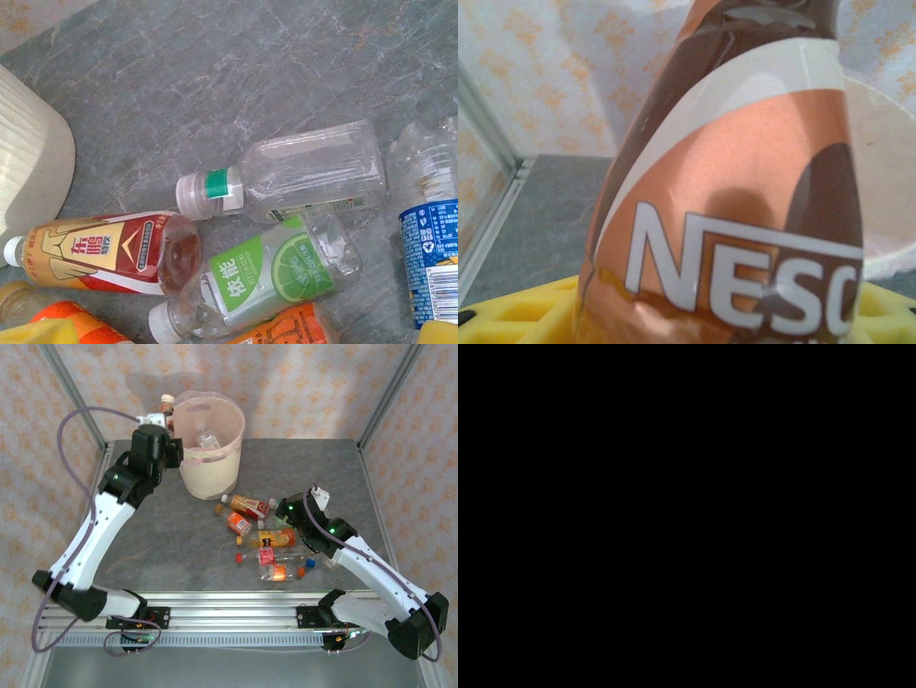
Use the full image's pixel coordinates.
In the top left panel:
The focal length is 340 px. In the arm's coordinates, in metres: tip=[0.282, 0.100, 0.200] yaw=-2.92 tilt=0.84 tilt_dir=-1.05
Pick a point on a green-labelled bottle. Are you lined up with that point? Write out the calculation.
Green-labelled bottle: pixel (269, 280)
Going straight down, the gripper lands at: (313, 331)
Offset right in the picture ≈ -0.027 m
Offset up in the picture ≈ 0.032 m
Picture right, in the arm's axes = (cos(yaw), sin(yaw)) = (cos(-2.92), sin(-2.92)) = (-0.976, -0.220)
Picture up, in the arm's axes = (-sin(yaw), cos(yaw)) = (0.220, -0.976)
Move = offset right × picture right + offset up × picture up = -0.027 × (-0.976, -0.220) + 0.032 × (0.220, -0.976) = (0.033, -0.025) m
Target = tip + move = (0.282, 0.100) + (0.033, -0.025) = (0.315, 0.075) m
Length of the move = √(0.033² + (-0.025)²) = 0.041 m
Lined up (within 0.02 m)? 0.041 ≥ 0.02, so no
